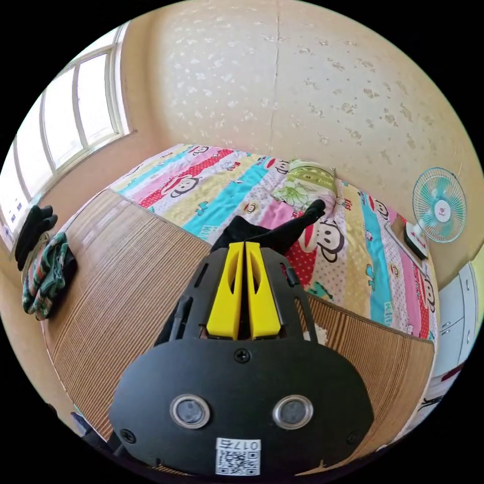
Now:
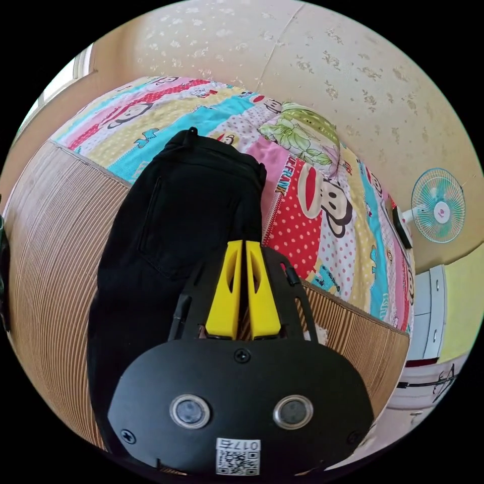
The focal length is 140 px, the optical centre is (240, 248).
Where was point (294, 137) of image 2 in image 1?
[296, 195]
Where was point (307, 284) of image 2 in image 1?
[303, 292]
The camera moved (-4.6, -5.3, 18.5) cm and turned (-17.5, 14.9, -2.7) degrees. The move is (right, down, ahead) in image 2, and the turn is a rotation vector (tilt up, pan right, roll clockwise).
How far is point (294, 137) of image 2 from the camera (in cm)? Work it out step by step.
In image 1: (296, 195)
Lens distortion: too large to triangulate
Depth ~ 33.8 cm
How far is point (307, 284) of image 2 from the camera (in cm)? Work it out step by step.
In image 1: (303, 292)
Lens distortion: too large to triangulate
Depth ~ 22.5 cm
